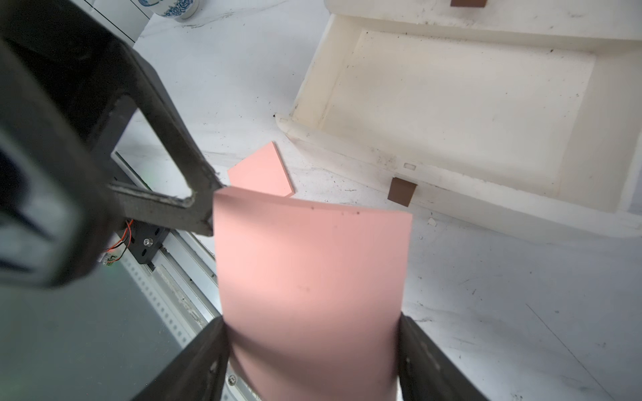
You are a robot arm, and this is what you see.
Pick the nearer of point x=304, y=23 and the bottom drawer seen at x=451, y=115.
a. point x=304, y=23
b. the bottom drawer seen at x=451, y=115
b

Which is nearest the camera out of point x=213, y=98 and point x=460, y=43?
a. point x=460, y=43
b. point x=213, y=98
a

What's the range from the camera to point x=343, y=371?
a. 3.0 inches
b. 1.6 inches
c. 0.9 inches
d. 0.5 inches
a

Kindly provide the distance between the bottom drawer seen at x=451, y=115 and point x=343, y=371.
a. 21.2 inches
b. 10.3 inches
b

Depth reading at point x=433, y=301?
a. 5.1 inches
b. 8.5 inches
b

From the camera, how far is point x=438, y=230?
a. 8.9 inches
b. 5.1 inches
a

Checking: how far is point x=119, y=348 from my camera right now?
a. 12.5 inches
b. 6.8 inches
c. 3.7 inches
a

